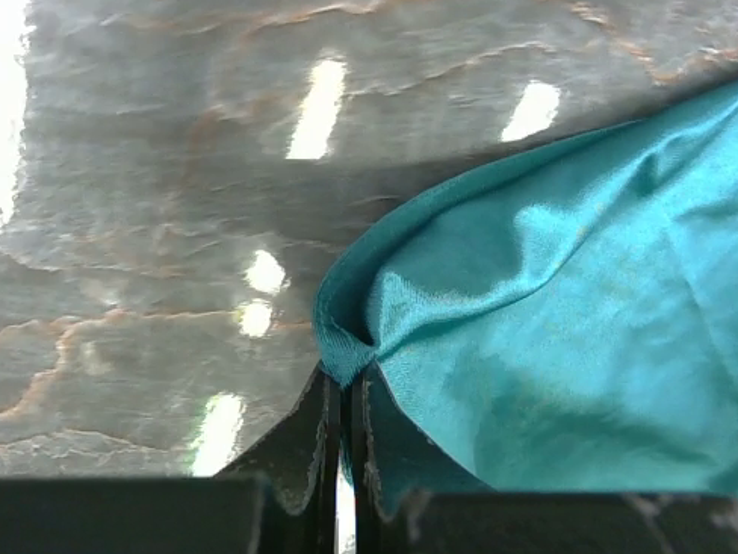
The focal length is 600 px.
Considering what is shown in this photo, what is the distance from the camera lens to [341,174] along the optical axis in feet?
0.56

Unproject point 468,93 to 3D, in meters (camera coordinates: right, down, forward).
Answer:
(0.028, -0.052, 0.171)

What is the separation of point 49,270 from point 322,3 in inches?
3.92

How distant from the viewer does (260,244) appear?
0.570ft

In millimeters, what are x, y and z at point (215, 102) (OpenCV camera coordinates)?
(-39, -44, 150)

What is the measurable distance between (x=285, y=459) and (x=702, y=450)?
0.28 m

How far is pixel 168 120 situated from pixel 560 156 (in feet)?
0.39

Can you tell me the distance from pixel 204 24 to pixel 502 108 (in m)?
0.09

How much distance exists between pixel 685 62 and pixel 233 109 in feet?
0.46

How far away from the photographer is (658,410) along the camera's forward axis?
267 mm

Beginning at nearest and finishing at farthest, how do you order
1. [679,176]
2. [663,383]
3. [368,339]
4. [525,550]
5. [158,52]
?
[525,550] < [158,52] < [368,339] < [679,176] < [663,383]

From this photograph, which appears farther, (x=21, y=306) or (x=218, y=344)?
(x=218, y=344)

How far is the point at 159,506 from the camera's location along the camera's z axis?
0.105 feet

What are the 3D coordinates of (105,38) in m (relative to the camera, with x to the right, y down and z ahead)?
(-0.060, -0.055, 0.135)

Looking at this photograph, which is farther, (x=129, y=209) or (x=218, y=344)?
(x=218, y=344)

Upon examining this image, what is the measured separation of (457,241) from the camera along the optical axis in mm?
183

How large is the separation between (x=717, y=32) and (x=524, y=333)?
11.3cm

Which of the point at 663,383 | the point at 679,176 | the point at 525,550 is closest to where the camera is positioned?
the point at 525,550

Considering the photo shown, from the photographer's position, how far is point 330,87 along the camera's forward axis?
157 millimetres

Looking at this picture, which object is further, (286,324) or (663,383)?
(663,383)

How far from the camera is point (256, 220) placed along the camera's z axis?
16.9 centimetres

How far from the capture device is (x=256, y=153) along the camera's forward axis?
0.16 m

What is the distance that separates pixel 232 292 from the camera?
17.9cm
